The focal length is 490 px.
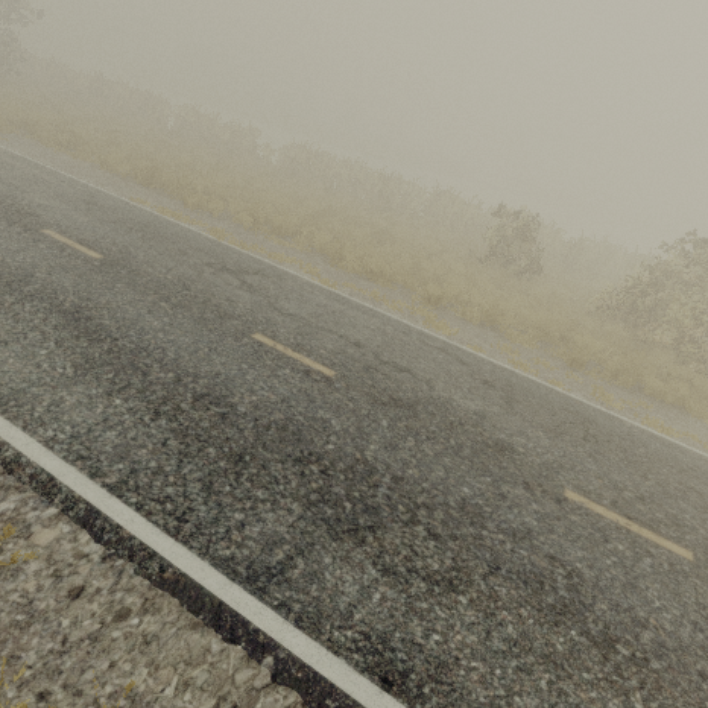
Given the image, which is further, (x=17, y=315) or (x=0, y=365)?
(x=17, y=315)

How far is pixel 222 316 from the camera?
7.97 metres

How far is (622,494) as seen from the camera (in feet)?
20.6

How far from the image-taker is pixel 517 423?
734cm

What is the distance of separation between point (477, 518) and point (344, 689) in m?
2.38

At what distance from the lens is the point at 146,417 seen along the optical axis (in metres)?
5.34

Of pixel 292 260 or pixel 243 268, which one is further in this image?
pixel 292 260

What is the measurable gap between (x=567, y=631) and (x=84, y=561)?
4155 mm

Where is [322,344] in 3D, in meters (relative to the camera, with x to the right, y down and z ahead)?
(-0.51, -0.14, 8.05)

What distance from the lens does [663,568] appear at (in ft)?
16.9

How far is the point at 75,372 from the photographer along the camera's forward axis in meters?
5.73

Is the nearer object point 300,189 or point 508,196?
point 300,189

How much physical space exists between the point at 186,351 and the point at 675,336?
1270 cm

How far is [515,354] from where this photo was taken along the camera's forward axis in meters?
10.6

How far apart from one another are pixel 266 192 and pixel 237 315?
1175 centimetres

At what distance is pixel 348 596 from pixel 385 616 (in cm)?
34

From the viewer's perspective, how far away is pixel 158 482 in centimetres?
458

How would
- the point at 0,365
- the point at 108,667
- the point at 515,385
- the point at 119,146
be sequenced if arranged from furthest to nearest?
the point at 119,146 → the point at 515,385 → the point at 0,365 → the point at 108,667

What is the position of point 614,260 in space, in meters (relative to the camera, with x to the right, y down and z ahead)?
(12.33, -4.36, 23.31)

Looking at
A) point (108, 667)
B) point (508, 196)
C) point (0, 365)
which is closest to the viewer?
point (108, 667)

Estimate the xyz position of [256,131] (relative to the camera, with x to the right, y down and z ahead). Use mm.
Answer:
(-5442, -12278, 27929)

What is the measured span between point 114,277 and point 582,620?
8.17 meters

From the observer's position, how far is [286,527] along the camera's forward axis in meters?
4.44
